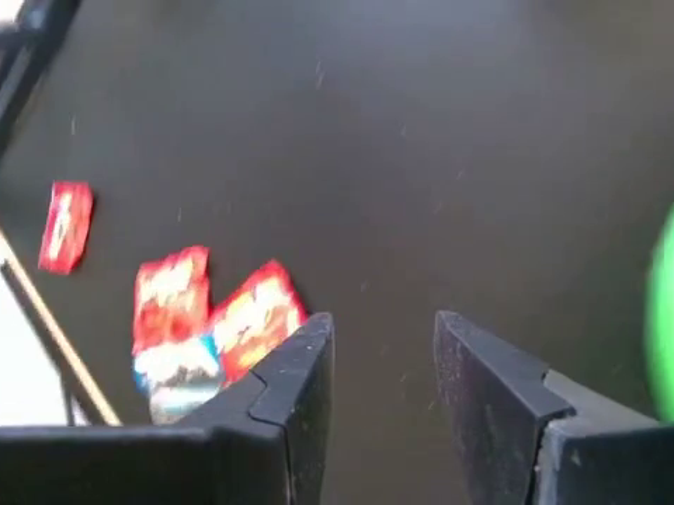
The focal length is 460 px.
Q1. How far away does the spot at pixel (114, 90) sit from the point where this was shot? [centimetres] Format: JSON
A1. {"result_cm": 46}

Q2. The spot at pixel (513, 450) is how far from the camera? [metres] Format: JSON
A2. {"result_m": 0.07}

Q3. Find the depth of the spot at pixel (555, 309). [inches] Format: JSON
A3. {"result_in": 10}

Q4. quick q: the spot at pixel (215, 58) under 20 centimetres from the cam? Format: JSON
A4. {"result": false}

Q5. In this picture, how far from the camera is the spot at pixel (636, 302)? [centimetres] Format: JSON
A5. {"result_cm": 23}

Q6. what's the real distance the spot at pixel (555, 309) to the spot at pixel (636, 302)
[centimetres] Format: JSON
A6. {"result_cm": 4}

